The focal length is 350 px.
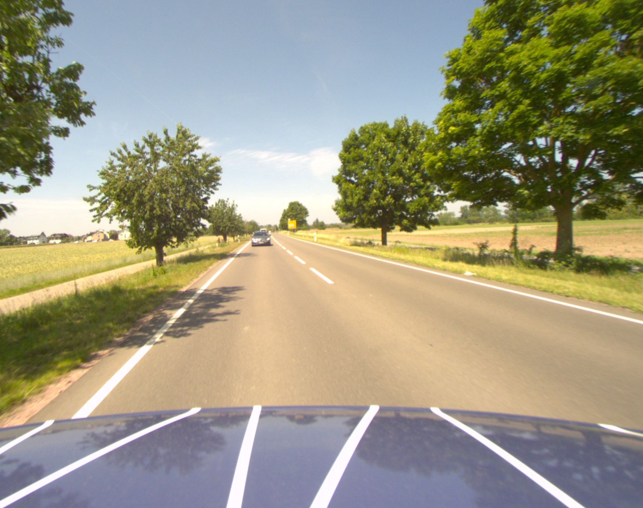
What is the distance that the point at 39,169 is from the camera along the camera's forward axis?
494cm

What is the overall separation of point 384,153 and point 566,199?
1431 centimetres

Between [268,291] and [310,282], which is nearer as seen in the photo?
[268,291]

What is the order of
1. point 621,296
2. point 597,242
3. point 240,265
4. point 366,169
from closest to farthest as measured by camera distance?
point 621,296, point 240,265, point 366,169, point 597,242

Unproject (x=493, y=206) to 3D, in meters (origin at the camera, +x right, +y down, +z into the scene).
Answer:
(6.11, -1.79, 14.05)

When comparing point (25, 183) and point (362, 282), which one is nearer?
point (25, 183)

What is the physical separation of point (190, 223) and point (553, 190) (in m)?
15.4

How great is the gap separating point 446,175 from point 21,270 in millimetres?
21696

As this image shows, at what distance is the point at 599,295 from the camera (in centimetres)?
870

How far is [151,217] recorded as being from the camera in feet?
55.7

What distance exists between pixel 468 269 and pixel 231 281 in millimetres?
8355

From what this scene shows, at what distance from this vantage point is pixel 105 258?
25.0 metres

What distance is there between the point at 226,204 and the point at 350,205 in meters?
31.3

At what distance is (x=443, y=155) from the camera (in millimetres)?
13027

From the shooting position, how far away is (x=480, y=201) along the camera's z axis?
1487cm

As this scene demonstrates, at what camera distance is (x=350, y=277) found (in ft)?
38.6

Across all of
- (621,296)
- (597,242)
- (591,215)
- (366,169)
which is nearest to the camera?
(621,296)

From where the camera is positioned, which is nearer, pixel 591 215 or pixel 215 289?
pixel 215 289

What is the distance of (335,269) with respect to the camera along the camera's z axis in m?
14.1

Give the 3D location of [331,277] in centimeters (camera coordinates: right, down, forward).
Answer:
(21, 75, 1180)

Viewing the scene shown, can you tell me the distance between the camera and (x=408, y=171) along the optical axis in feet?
80.3

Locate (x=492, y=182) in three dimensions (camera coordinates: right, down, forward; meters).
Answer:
(6.85, -3.00, 15.80)

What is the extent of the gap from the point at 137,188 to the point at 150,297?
381 inches
